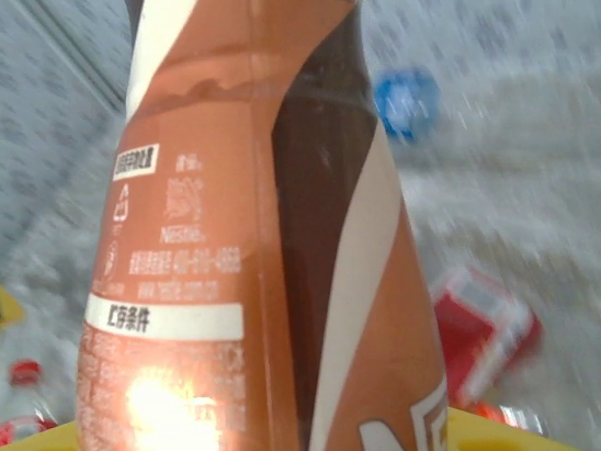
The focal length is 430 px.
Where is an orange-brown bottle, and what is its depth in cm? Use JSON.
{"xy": [262, 369], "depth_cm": 5.3}
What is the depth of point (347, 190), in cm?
6.0
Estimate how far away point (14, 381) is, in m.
0.45
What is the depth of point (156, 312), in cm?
5.5
